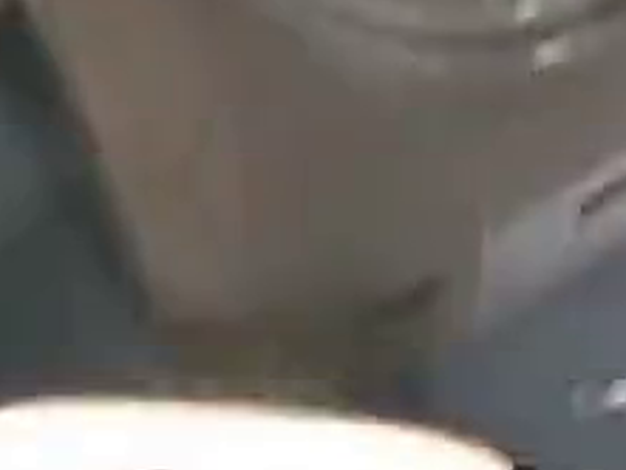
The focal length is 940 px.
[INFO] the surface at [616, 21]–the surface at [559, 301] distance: 0.263 m
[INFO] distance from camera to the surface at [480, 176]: 0.627 m
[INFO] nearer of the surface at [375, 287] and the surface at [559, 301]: the surface at [375, 287]
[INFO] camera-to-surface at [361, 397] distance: 0.734 m
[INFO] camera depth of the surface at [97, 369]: 0.775 m
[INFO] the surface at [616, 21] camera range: 0.604 m
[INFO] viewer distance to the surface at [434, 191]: 0.612 m
